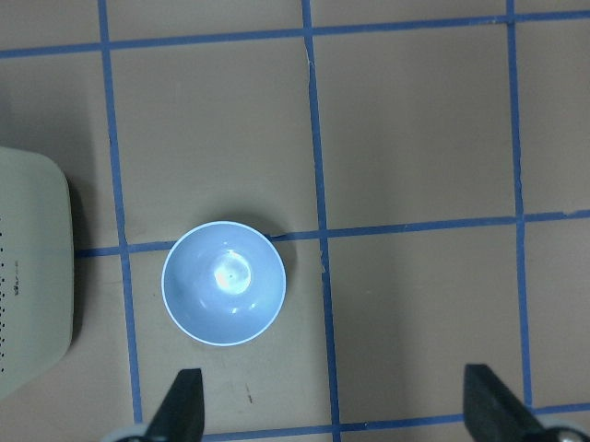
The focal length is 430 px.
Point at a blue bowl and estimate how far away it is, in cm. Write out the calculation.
Location: (224, 281)
Endpoints: (161, 283), (285, 283)
Span in the image = 285 - 161 = 124 px
True span ≈ 13.6 cm
Depth = focal length · true span / span in the image = 430 · 13.6 / 124 = 47.2 cm
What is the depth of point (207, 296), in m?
0.52
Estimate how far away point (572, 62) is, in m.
0.52
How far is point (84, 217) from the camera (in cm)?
51.7
